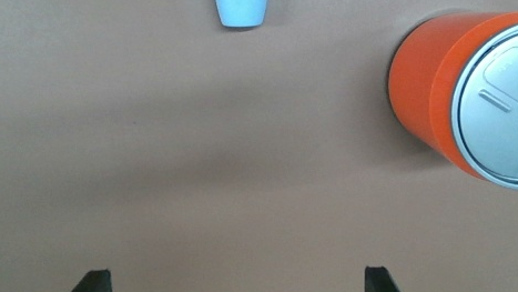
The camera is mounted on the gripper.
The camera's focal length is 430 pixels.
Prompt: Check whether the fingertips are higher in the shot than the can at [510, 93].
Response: No.

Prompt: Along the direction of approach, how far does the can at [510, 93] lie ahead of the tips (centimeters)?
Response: Approx. 23.3 centimeters.

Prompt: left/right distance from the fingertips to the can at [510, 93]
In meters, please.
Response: 0.236 meters right.

